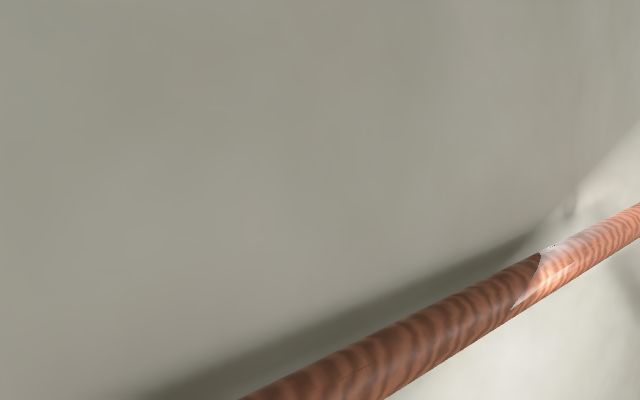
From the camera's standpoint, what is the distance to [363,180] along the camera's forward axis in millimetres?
411

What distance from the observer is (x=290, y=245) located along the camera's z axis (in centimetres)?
36.9

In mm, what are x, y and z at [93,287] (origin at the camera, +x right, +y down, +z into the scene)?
(-173, 67, 276)

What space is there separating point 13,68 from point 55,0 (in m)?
0.05

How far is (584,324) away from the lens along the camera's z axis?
862 millimetres

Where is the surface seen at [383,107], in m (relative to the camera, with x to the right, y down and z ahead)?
(0.072, -0.105, 0.412)

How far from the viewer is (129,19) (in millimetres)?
264

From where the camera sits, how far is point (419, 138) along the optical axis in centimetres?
45.2

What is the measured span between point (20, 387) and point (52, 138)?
7.07 inches

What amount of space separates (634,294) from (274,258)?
1200mm

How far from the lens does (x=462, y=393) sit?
0.60 m

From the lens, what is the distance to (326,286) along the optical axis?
0.40 metres

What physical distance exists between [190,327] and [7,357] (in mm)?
124

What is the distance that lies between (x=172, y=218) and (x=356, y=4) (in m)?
0.28

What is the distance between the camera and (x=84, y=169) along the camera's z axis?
26.2 centimetres

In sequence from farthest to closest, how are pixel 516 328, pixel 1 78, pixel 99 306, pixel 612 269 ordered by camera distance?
1. pixel 612 269
2. pixel 516 328
3. pixel 99 306
4. pixel 1 78

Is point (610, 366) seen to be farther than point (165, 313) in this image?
Yes

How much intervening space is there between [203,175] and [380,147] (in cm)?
20.5

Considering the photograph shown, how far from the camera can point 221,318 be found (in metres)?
0.34

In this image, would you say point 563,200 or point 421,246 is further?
point 563,200

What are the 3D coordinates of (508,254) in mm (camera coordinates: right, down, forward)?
(321, 93, 616)

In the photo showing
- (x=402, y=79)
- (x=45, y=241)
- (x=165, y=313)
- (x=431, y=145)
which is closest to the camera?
(x=45, y=241)

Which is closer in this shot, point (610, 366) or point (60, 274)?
point (60, 274)
